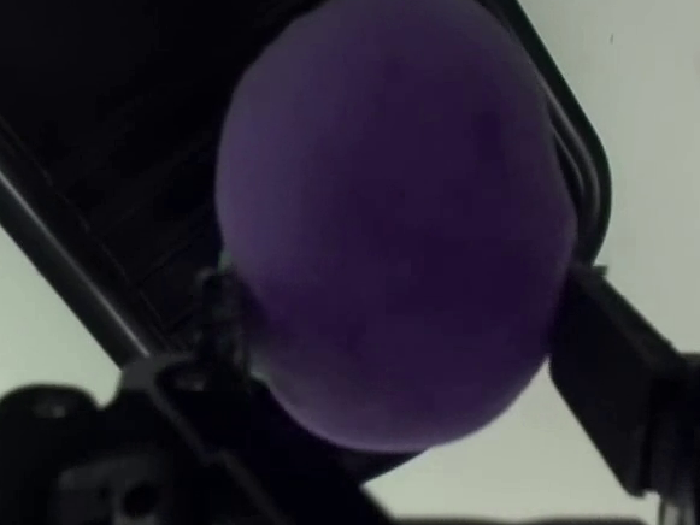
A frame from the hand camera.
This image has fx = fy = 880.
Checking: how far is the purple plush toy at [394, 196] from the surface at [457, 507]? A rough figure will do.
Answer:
approx. 19 cm
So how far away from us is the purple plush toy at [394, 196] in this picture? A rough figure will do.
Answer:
approx. 15 cm
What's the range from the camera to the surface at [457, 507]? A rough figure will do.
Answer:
approx. 31 cm
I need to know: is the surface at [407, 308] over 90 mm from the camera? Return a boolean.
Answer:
true
